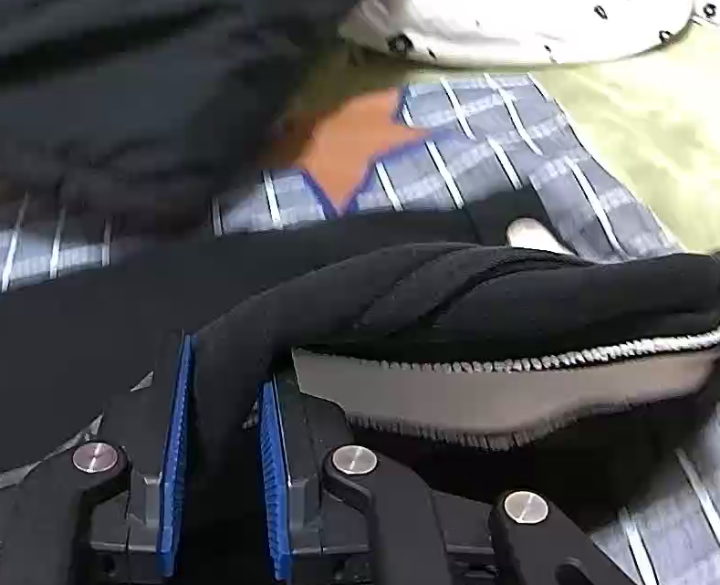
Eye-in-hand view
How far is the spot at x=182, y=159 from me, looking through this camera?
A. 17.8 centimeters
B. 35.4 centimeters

B

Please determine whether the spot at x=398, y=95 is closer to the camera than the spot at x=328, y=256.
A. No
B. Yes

A

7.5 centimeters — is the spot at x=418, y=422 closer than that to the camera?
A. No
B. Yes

A

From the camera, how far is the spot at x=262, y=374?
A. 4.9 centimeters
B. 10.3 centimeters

B

